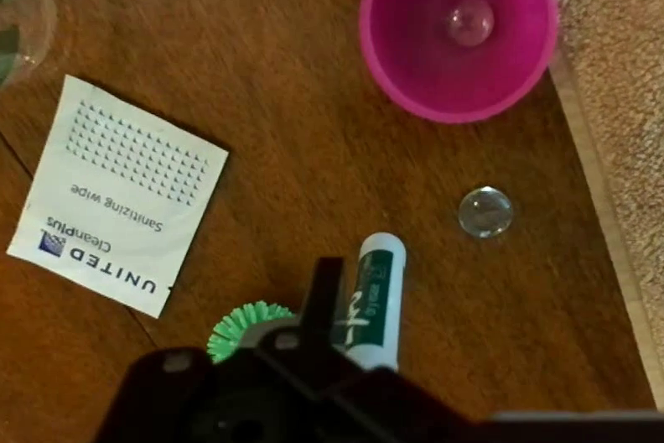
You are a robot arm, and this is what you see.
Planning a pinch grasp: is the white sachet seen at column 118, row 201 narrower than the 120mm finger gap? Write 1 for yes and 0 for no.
1

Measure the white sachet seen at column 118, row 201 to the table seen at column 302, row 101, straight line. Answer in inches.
3.3

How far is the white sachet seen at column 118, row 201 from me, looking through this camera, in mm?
239

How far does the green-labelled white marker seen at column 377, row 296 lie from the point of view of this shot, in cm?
19.6

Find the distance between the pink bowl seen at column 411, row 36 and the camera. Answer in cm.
20.7

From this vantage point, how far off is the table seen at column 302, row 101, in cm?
22.6

